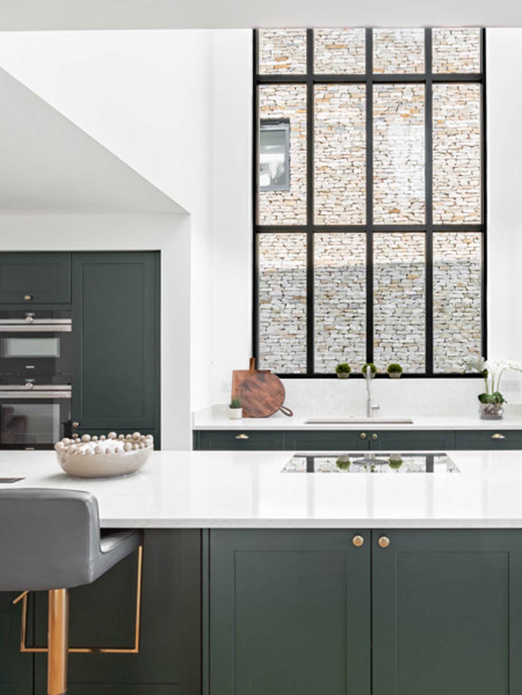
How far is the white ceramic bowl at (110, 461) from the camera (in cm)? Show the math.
Opposite edges: (56, 458), (152, 453)
Real span ≈ 38.1 cm
Apparent span = sqrt((152 - 56)^2 + (458 - 453)^2) = 96 px
Focal length ≈ 730 px
Depth = focal length * real span / apparent span = 730 * 38.1 / 96 = 289.7 cm
